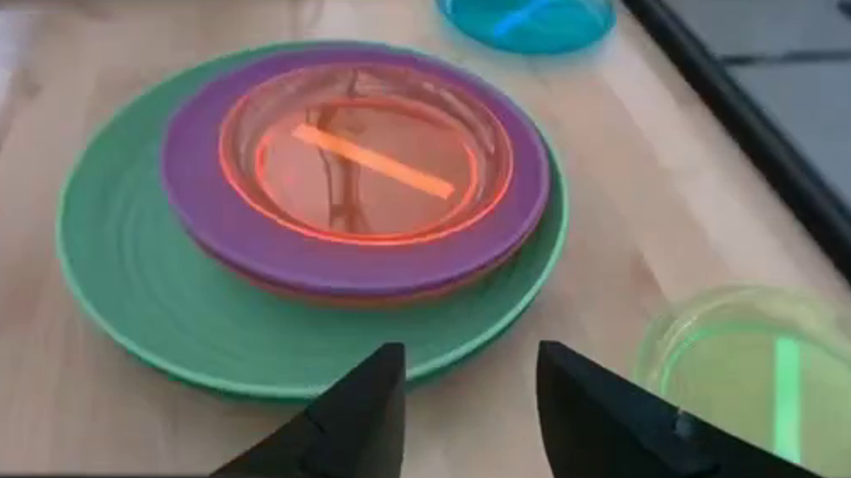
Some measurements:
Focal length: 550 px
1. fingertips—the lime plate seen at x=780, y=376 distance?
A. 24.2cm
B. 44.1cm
A
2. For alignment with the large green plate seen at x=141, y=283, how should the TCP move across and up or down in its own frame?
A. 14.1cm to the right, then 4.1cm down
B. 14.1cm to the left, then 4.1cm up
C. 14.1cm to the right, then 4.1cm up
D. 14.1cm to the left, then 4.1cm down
D
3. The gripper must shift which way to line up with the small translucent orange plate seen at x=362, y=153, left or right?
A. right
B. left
B
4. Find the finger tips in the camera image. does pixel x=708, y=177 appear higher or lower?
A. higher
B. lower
A
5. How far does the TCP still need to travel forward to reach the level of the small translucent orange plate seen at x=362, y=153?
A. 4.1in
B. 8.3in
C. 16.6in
B
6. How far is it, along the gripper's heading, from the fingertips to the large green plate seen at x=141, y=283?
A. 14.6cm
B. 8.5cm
A
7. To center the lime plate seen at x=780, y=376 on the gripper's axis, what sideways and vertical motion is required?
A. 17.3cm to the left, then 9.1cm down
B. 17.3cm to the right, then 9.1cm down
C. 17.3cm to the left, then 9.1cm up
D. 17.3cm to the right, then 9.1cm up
B
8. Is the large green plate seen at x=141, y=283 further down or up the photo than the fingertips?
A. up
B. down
A
